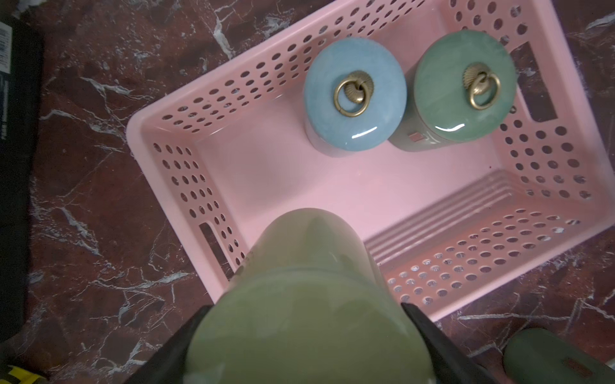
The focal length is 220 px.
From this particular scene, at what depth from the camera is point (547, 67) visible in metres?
0.178

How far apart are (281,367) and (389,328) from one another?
0.033 m

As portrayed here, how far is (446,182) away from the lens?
0.258m

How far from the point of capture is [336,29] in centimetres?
18.8

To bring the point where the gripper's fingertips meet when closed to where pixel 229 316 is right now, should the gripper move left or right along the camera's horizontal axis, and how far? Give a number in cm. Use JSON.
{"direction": "left", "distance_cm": 2.3}

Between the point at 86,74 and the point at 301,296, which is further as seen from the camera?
the point at 86,74

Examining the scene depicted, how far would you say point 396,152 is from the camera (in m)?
0.254

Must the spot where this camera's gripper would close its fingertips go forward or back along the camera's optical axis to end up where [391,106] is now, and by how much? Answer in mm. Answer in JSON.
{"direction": "forward", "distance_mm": 67}

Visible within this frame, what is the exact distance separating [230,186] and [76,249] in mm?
200

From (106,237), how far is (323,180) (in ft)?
0.874

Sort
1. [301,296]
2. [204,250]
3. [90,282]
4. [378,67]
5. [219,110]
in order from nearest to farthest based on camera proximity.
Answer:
[301,296] < [378,67] < [204,250] < [219,110] < [90,282]

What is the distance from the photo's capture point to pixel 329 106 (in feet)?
0.518

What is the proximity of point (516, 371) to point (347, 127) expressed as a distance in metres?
0.354

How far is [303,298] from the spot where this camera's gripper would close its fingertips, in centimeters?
3.9

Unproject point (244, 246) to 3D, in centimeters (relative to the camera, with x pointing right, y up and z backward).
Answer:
(-7.2, -6.0, -24.8)

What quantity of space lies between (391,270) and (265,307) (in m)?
0.235

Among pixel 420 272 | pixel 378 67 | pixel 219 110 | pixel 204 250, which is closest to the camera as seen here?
pixel 378 67

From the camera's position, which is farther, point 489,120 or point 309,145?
point 309,145

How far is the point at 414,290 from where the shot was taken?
0.216m

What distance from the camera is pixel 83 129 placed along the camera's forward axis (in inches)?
9.73

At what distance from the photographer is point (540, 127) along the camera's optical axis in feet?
0.663

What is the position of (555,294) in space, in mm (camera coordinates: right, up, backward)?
(317, -124, -274)

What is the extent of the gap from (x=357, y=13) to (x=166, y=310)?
0.361 meters

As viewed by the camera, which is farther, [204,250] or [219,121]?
[219,121]

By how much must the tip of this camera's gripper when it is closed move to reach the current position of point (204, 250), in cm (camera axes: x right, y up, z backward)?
(-8.6, 0.4, -8.4)

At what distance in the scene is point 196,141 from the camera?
0.797 ft

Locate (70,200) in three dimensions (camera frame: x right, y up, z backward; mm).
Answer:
(-278, -10, -252)
